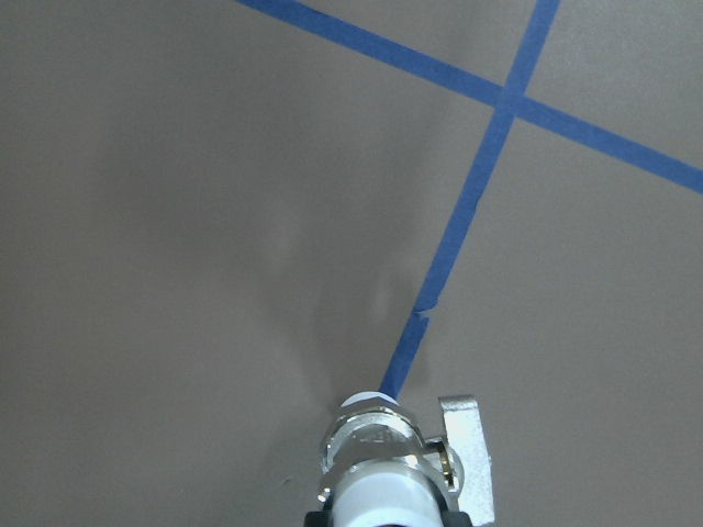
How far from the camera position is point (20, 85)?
0.227m

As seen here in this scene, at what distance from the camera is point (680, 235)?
0.788ft

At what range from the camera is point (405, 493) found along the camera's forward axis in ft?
0.494

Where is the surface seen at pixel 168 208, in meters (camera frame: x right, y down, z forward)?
(-0.084, -0.026, 0.234)

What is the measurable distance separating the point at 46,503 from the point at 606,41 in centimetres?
34.3

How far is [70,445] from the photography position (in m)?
0.244

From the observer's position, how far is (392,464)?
16.2cm

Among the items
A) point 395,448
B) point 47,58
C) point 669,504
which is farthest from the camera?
point 669,504

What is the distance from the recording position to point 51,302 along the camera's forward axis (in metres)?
0.237

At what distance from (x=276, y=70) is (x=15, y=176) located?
128mm

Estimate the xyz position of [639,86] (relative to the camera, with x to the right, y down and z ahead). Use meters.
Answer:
(0.132, -0.082, 0.233)

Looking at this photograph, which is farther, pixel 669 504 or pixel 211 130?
pixel 669 504

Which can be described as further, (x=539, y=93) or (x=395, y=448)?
(x=539, y=93)

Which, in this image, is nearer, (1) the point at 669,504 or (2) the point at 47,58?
(2) the point at 47,58

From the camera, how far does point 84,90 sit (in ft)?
0.746

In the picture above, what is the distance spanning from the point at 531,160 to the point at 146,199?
177mm

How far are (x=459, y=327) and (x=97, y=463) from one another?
18.6cm

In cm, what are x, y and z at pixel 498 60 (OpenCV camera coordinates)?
(6.6, -9.3, 23.0)

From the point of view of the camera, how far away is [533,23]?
0.751ft

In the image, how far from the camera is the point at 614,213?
23.9cm

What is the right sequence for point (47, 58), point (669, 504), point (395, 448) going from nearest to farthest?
1. point (395, 448)
2. point (47, 58)
3. point (669, 504)

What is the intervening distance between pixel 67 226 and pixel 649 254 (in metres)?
0.272

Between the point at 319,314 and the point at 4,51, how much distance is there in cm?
18.3
